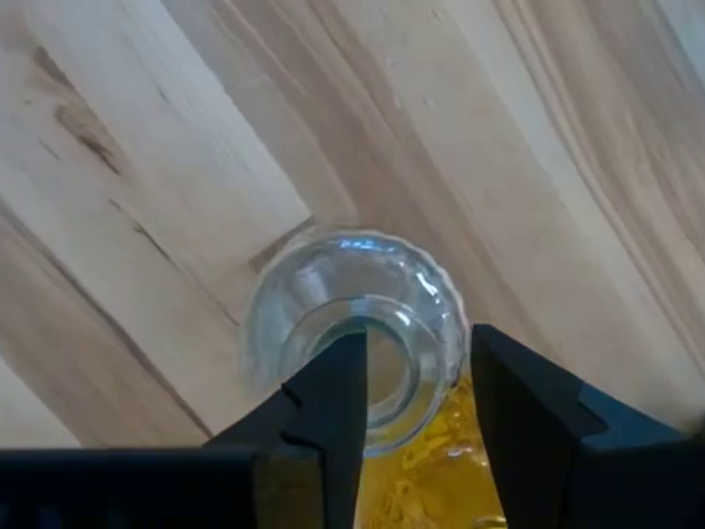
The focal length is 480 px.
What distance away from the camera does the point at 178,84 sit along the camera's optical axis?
18.1 cm

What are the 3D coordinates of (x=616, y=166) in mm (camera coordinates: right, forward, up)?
(111, 194, 41)

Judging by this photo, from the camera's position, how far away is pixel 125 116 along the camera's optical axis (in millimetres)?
182

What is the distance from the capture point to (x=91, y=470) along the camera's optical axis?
0.117 ft

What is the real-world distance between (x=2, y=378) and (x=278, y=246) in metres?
0.12

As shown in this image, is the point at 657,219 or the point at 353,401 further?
the point at 657,219

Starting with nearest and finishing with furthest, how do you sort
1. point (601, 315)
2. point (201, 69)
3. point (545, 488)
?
1. point (545, 488)
2. point (201, 69)
3. point (601, 315)

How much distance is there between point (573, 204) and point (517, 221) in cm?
2.5

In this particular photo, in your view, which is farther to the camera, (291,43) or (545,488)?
(291,43)

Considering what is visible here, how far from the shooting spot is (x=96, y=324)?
192 mm

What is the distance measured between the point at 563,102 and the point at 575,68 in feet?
0.05

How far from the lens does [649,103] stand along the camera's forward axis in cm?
19.1

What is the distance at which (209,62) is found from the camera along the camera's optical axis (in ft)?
0.59

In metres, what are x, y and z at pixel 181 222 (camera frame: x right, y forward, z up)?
(-0.066, 0.189, 0.016)

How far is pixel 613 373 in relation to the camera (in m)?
0.21

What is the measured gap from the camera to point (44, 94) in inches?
7.06

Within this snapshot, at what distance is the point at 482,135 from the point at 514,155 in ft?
0.05
